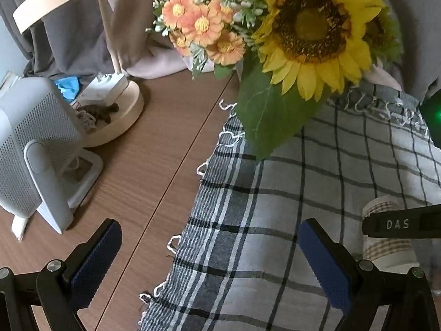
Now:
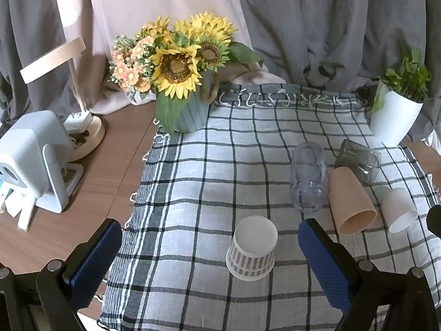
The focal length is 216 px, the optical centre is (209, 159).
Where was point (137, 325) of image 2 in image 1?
out of view
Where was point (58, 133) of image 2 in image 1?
[54, 120]
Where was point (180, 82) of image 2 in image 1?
[310, 63]
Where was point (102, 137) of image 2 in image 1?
[136, 116]
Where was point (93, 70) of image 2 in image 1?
[137, 17]
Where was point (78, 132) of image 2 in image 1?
[104, 104]
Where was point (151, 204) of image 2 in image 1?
[203, 269]
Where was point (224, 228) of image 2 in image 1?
[309, 329]
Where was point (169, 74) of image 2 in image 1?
[291, 39]
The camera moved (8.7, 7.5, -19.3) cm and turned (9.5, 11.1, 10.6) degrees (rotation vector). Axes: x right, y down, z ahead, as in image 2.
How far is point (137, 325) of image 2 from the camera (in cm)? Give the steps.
Match in image 1: out of view, so can't triangulate
Depth by eye ≈ 23.1 cm
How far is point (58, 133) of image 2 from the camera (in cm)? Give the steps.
Match in image 1: (54, 120)
Lens distortion: too large to triangulate
Depth by eye ≈ 35.8 cm
